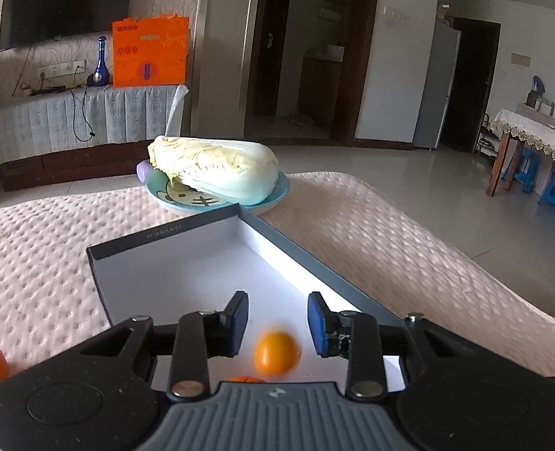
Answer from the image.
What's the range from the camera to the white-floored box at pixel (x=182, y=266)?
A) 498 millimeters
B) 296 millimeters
B) 296 millimeters
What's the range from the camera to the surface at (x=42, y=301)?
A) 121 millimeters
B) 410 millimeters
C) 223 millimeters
C) 223 millimeters
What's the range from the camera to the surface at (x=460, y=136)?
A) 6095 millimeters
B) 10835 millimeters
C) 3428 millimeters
C) 3428 millimeters
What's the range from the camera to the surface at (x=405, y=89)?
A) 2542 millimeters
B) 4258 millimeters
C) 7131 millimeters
A) 2542 millimeters
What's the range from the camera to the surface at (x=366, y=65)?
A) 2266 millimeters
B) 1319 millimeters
A) 2266 millimeters
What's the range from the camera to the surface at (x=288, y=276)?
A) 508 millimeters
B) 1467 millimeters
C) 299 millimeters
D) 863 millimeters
C) 299 millimeters
